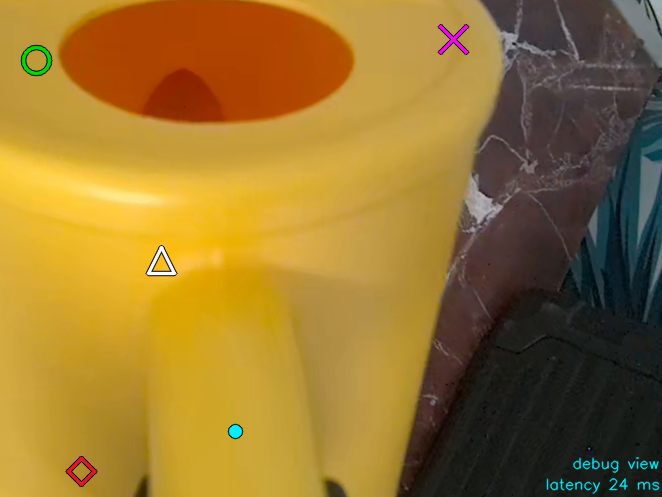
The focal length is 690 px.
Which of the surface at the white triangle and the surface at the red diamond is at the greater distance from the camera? The surface at the red diamond.
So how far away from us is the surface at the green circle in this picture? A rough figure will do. Roughly 83 millimeters.
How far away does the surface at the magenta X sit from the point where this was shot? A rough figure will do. Roughly 100 millimeters.
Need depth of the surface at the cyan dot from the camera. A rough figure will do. Roughly 64 millimeters.
